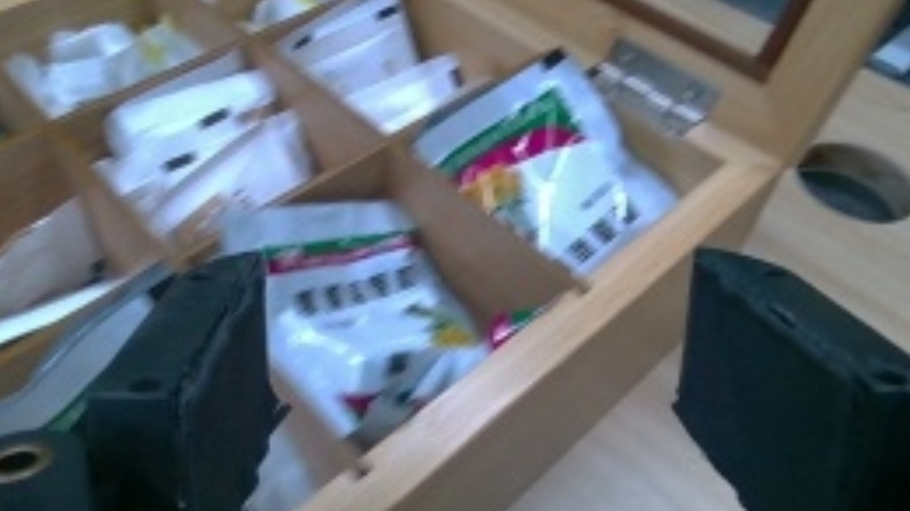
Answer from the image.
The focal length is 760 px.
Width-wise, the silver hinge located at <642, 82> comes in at 1.8 cm.
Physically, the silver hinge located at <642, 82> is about 3.6 cm in length.
